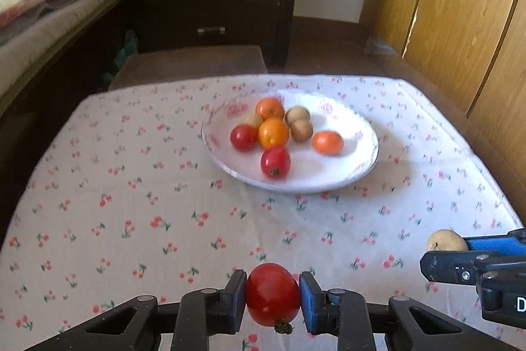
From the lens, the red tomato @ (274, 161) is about 26.5 cm away.
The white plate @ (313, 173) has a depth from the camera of 29.1 cm.
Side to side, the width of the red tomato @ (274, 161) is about 2.8 cm.
